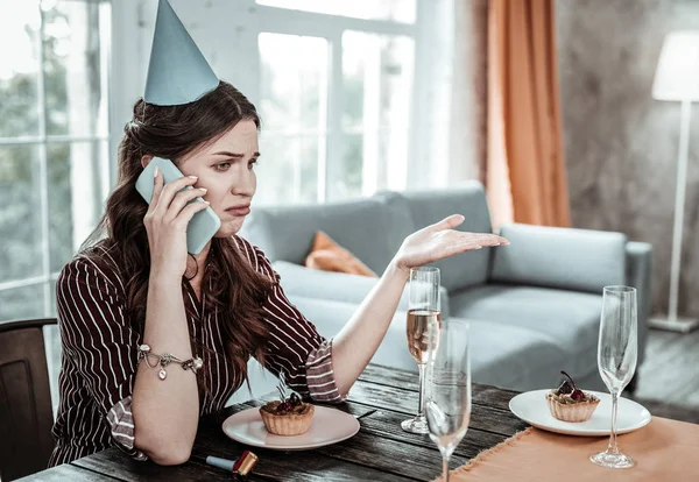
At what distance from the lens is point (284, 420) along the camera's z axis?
1386 mm

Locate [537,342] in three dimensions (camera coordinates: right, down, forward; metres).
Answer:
(0.67, 0.36, 3.22)

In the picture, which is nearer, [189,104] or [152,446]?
[152,446]

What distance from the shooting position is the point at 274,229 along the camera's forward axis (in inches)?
124

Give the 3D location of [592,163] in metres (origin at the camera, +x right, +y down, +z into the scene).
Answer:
(1.52, -0.48, 5.65)

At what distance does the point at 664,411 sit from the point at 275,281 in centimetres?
252

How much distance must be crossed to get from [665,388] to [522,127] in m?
1.52

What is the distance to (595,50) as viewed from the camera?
5.53 meters

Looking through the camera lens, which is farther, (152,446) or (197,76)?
(197,76)

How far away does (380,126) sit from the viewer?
14.8 ft

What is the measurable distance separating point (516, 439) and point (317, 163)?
2828 mm

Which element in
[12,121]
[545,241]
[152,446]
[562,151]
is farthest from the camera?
[562,151]

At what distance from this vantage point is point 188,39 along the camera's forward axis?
153 cm

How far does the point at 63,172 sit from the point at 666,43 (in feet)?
11.5

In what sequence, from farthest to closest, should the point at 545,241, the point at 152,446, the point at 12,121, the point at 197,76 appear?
the point at 545,241 > the point at 12,121 > the point at 197,76 > the point at 152,446

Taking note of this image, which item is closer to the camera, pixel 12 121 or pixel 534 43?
pixel 12 121

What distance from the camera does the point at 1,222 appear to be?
2.74 m

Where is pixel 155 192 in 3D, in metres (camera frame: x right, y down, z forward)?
(-0.32, -0.08, 1.49)

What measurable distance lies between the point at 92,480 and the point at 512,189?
3.81 meters

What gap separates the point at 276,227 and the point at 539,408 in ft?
5.72

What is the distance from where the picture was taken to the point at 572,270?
4.11 meters

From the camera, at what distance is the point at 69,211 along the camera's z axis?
2965 millimetres

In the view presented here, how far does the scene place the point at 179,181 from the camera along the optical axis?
1481mm
